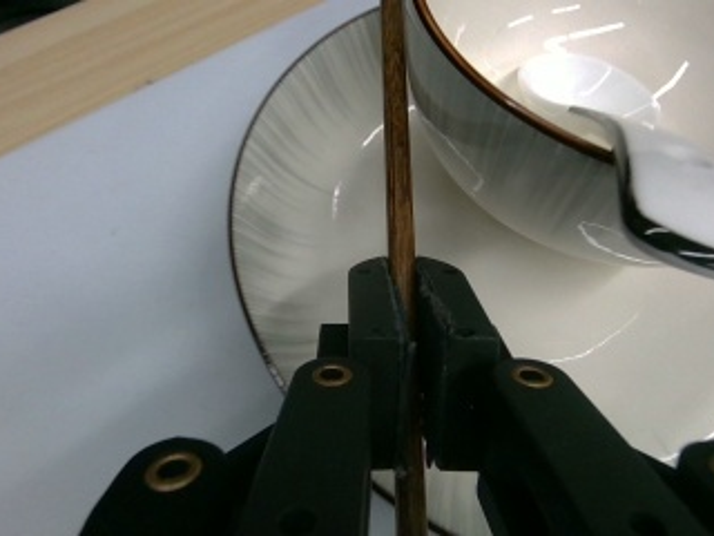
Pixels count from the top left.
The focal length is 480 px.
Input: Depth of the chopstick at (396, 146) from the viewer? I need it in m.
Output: About 0.111 m
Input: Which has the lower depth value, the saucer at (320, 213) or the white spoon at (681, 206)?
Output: The white spoon
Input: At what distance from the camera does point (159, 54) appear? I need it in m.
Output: About 0.219 m
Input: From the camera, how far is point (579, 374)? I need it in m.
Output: About 0.133 m
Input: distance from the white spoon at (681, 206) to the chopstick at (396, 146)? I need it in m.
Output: About 0.065 m
